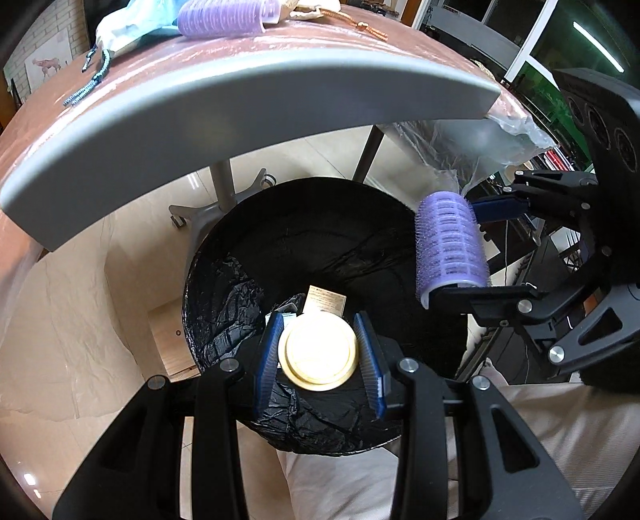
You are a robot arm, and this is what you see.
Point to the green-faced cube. Not in frame.
Which is the more faraway one, the spot at pixel (x=130, y=195) or the roller at (x=452, y=248)? The roller at (x=452, y=248).
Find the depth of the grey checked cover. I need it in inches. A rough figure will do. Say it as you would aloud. Not in view.
Which is at a greater distance from the camera, the spot at pixel (x=400, y=406) or the spot at pixel (x=340, y=123)? The spot at pixel (x=340, y=123).
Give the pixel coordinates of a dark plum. Dark plum not visible.
How much distance separates the camera from the spot at pixel (x=154, y=297)? I need it in inches. A rough figure will do. Say it as you would aloud. Twenty-seven inches.
What is the true 3D distance from the round cream lid at (x=317, y=353) to the spot at pixel (x=219, y=178)? I need it in inches. A rough figure will do. Say it as you would aloud. Twenty-five inches.
